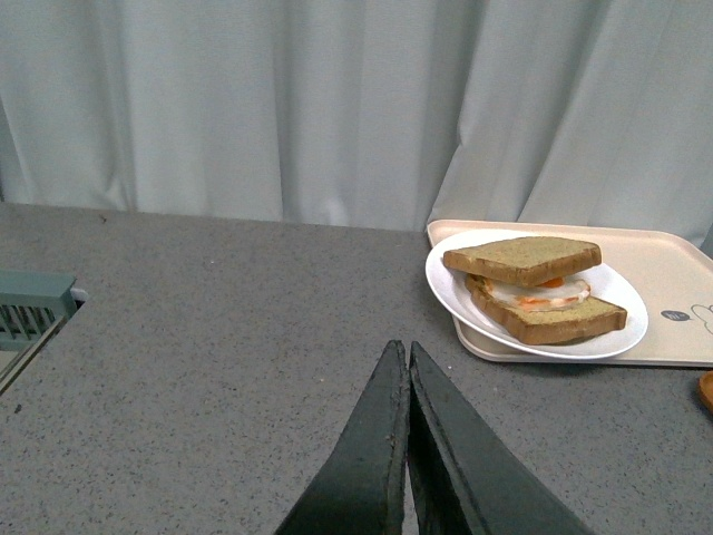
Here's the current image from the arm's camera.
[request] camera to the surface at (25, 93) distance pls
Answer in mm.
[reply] about 540 millimeters
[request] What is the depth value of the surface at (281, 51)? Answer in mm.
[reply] about 517 millimeters
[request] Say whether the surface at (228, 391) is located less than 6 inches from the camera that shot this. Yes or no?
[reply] no
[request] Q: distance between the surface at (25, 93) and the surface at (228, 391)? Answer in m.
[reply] about 0.469 meters
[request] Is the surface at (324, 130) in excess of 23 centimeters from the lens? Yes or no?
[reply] yes
